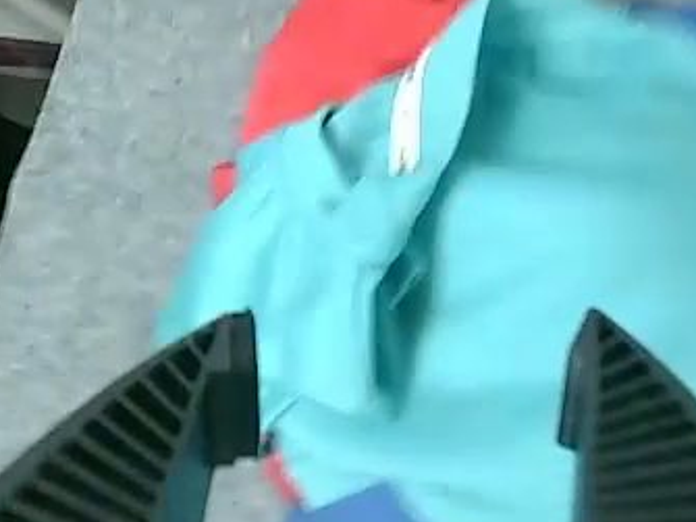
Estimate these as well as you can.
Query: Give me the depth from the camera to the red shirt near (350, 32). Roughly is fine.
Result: 36 cm
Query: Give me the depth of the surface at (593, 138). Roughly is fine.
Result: 26 cm
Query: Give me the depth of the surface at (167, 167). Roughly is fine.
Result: 42 cm
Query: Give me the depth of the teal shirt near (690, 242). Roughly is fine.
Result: 23 cm
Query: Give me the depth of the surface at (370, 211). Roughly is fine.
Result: 25 cm
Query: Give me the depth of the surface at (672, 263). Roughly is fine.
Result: 23 cm
